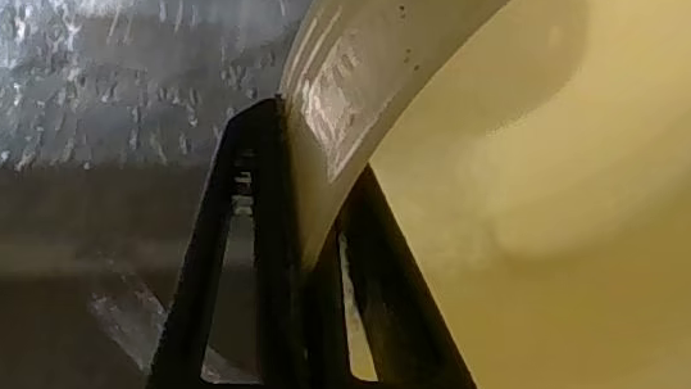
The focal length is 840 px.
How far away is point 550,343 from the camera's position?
19.0cm

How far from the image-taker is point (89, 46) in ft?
1.075

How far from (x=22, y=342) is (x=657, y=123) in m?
0.247

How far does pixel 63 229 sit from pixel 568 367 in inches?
9.39

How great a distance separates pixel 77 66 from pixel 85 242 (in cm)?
8.1

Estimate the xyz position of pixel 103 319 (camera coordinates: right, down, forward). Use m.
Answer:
(-0.104, 0.054, 0.346)

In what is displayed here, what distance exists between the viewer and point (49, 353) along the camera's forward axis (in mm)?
320

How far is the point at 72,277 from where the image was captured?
36.0 centimetres

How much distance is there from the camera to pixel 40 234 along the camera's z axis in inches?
13.77

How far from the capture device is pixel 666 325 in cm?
19.1

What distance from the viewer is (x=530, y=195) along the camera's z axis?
193mm

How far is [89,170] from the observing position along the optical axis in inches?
13.78

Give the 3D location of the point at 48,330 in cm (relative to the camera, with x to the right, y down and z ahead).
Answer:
(-12.3, 5.7, 33.1)

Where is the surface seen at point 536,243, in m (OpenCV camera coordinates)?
(0.041, 0.011, 0.195)

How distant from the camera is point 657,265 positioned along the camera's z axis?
0.194m
